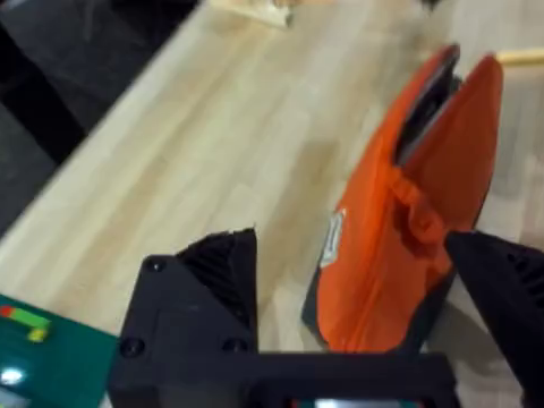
Is the spot at pixel (288, 96) located more distant from the camera compared to the bag at (376, 238)? Return a boolean.
True

What distance separates the spot at pixel (65, 108) from the camera? No need to be exact. Spell it out.
One hundred thirty-two centimetres

Is the distance from the camera to the spot at pixel (200, 235) smaller than the distance from the camera to the spot at pixel (307, 316)? Return a boolean.
False

Order the spot at pixel (200, 155) and the spot at pixel (511, 305) by distance to the camera: which is closest?
The spot at pixel (511, 305)

